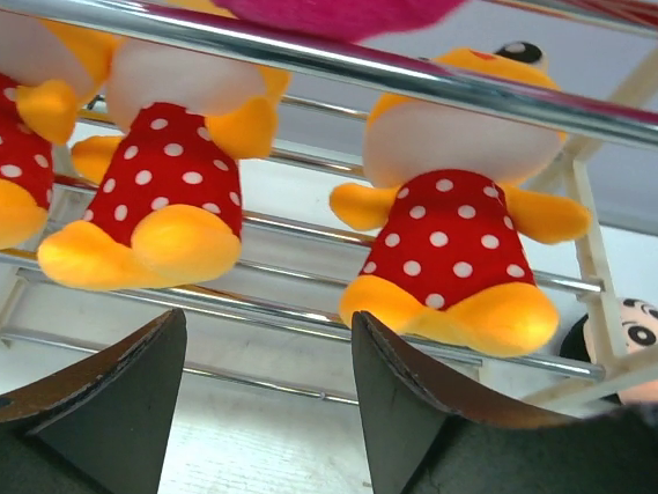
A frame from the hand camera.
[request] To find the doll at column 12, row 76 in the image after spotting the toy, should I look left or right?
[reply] Left.
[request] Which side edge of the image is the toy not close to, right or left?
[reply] Right.
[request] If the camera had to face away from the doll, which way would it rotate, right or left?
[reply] Right.
